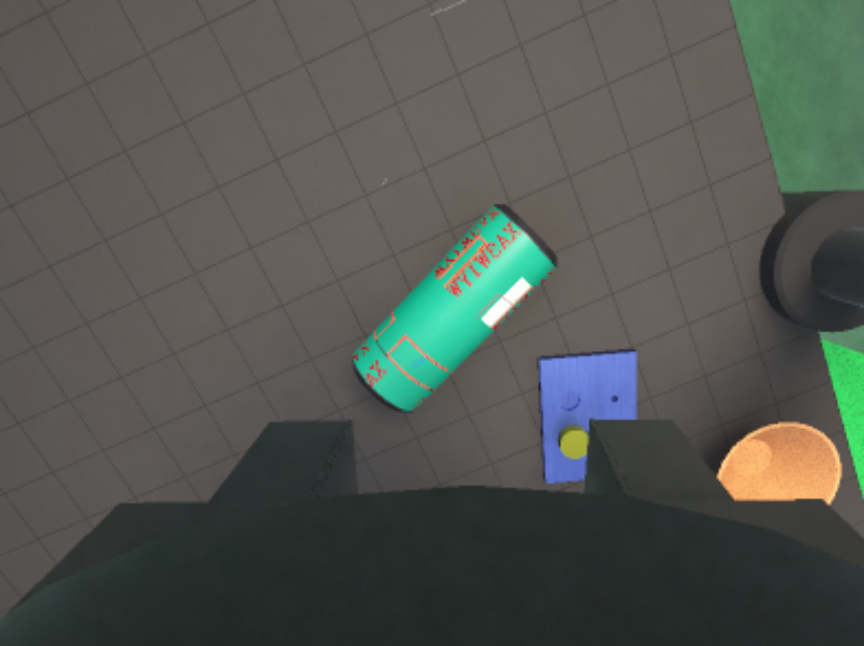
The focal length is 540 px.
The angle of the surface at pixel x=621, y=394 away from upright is 89 degrees.
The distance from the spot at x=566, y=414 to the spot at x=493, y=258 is 13 cm.
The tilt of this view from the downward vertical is 12 degrees.
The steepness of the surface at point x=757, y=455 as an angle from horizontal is 1 degree.
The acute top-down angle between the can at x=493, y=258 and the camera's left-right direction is 47 degrees.
